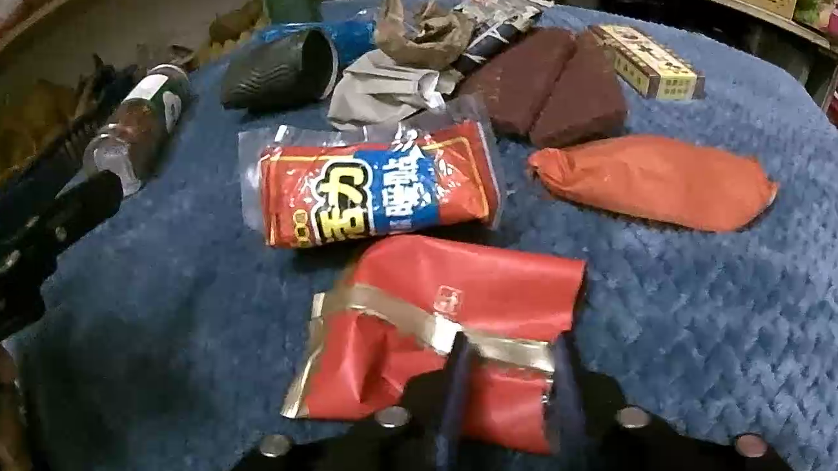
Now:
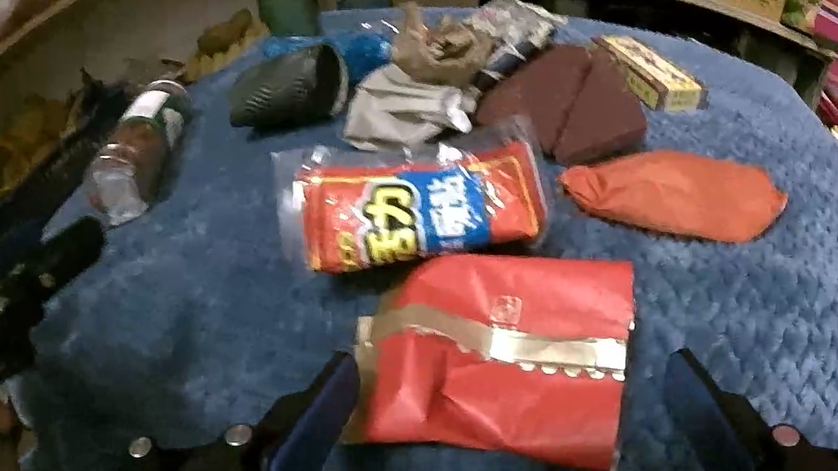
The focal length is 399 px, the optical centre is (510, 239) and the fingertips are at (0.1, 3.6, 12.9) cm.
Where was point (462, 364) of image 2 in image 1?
[400, 349]
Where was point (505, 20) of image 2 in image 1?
[493, 6]
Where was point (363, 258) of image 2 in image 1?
[316, 235]
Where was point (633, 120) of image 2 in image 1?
[612, 103]
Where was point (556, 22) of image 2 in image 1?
[544, 7]
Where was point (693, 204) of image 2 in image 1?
[672, 190]
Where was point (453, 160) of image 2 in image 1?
[408, 140]
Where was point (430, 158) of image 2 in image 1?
[388, 137]
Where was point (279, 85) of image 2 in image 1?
[268, 68]
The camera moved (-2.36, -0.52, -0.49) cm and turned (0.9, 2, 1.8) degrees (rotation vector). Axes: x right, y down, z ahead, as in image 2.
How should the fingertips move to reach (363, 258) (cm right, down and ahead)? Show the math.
Same point in image 1: (316, 235)
Lens distortion: too large to triangulate
Estimated depth ≈ 13.8 cm
Right of the camera ≈ -5.3 cm
Down from the camera ≈ 0.7 cm
From the fingertips = (right, down, depth) - fingertips = (-5.3, 0.7, 13.8) - (0.1, 3.6, 12.9) = (-5.4, -2.9, 0.9) cm
Would the fingertips close on that exact spot? no
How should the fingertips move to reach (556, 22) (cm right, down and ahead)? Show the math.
Same point in image 1: (544, 7)
Lens distortion: too large to triangulate
Estimated depth ≈ 24.5 cm
Right of the camera ≈ 3.2 cm
Down from the camera ≈ -14.9 cm
From the fingertips = (right, down, depth) - fingertips = (3.2, -14.9, 24.5) - (0.1, 3.6, 12.9) = (3.1, -18.5, 11.6) cm
Would the fingertips close on that exact spot? no
